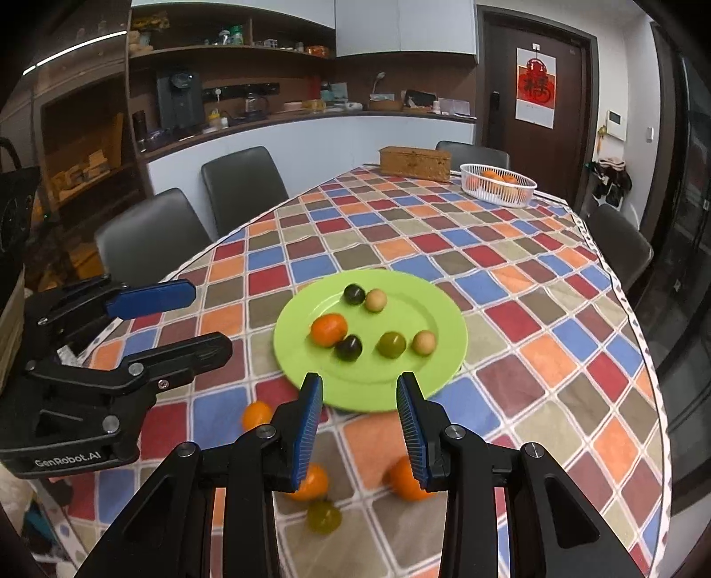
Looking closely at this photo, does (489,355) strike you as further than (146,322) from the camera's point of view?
No

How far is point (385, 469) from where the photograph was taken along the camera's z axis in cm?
20.2

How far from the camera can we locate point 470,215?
61.6 cm

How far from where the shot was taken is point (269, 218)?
2.073 feet

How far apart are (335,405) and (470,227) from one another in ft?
1.62

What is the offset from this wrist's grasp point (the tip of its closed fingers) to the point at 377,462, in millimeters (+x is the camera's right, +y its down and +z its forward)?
(14, 97, 79)

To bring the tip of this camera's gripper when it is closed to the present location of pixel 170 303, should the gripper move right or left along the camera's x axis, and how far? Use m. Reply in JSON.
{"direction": "left", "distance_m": 0.116}

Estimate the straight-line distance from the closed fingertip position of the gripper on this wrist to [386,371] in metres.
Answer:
0.15

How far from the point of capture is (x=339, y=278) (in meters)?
0.38

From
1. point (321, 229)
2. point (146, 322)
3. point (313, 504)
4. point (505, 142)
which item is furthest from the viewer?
point (505, 142)

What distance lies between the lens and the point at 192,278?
443 millimetres

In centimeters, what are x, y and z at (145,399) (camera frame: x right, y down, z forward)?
(-8.3, 3.6, 7.7)

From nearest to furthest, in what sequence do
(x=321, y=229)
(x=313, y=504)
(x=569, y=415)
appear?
(x=313, y=504), (x=569, y=415), (x=321, y=229)

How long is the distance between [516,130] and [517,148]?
0.512 feet

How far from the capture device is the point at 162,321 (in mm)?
351

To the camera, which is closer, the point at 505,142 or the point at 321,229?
the point at 321,229

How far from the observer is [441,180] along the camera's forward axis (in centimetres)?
85.1

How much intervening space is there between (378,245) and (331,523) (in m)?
0.44

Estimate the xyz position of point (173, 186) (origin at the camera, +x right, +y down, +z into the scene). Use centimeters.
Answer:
(-69.9, -44.8, 78.3)

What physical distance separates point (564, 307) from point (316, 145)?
62.80 inches

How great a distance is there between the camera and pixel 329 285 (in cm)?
37.1

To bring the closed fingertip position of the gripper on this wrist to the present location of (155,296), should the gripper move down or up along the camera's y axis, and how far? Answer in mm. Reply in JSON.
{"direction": "up", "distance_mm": 42}

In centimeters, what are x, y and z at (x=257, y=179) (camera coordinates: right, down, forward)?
(-44.3, -55.1, 104.6)

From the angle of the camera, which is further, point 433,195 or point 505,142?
point 505,142

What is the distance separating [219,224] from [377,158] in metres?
1.39

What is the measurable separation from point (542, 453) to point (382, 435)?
183 mm

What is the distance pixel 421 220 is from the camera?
0.58 metres
